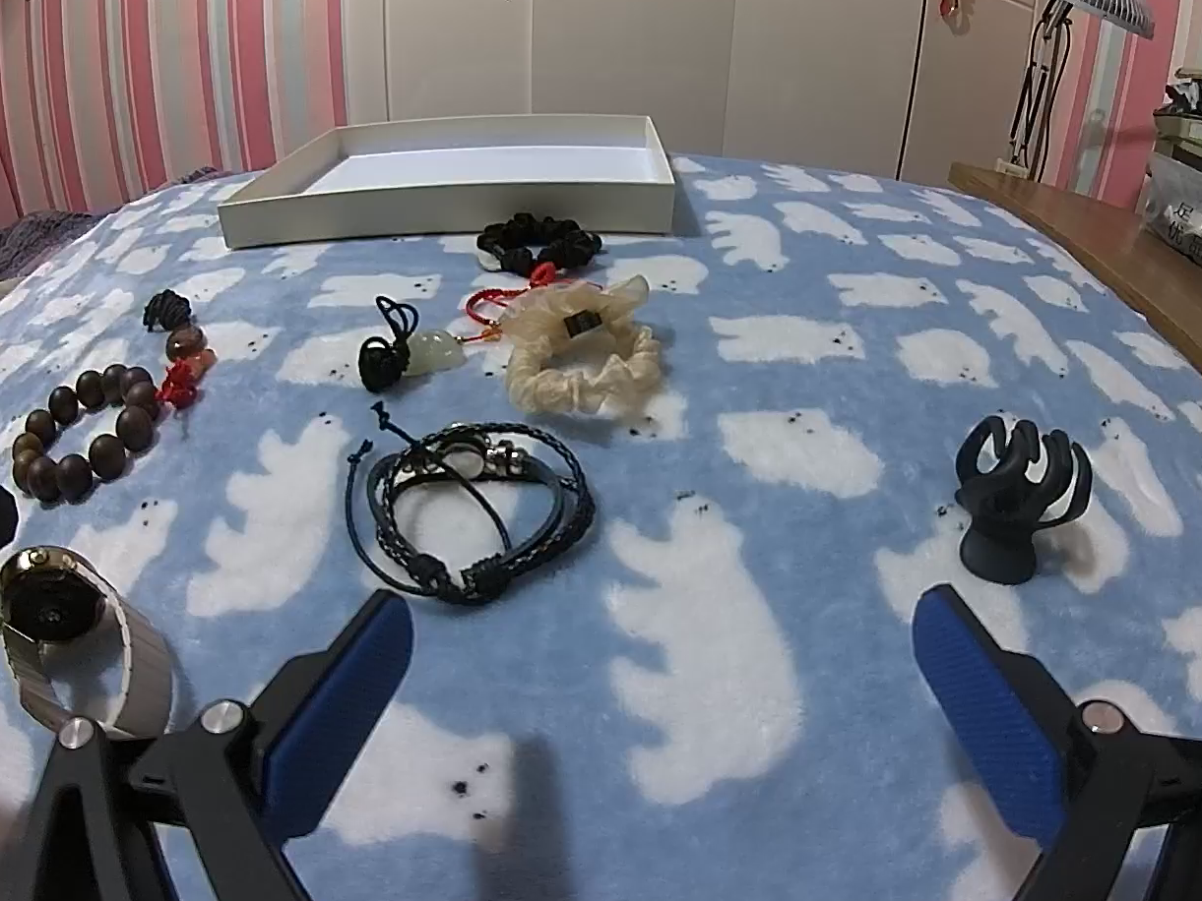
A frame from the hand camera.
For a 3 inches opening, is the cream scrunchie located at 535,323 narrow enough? yes
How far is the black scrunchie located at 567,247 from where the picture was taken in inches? 12.9 inches
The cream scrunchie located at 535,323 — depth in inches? 9.8 inches
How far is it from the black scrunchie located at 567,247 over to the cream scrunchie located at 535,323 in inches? 3.8 inches
